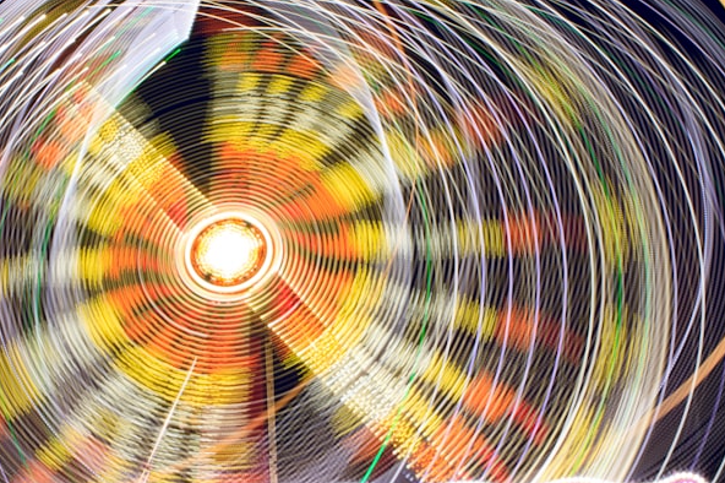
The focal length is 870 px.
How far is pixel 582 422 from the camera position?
543 inches

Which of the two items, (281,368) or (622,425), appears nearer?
(622,425)

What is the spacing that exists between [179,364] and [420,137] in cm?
595

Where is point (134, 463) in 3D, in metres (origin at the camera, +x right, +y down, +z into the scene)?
(-4.12, 4.01, 15.21)

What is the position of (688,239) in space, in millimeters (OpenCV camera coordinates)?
(4987, -4, 13829)

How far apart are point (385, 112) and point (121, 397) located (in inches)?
273

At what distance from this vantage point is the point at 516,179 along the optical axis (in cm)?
1480

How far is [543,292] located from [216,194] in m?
6.17

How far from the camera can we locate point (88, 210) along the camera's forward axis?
15.7 metres

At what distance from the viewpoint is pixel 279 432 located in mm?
16476

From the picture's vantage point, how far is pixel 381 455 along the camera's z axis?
15806mm

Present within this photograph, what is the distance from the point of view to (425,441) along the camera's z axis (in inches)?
583

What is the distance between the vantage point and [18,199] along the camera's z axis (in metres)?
15.1

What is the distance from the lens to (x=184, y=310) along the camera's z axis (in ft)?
52.6

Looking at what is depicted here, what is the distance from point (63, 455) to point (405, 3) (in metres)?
9.85

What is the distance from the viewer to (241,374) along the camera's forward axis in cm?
1589

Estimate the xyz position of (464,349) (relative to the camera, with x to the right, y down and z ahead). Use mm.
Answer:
(1740, 1865, 14973)

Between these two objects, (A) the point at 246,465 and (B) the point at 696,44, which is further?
(A) the point at 246,465

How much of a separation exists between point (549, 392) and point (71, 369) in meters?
8.25

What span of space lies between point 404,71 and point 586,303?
489 centimetres
